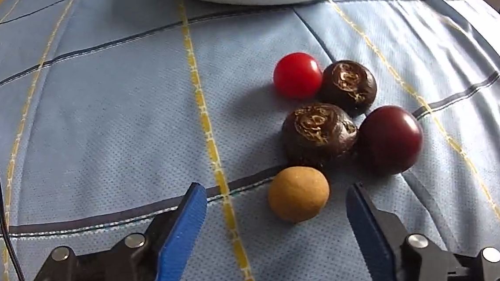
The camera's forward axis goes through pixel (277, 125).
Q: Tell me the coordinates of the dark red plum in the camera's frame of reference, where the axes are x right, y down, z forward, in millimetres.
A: [59, 10, 131]
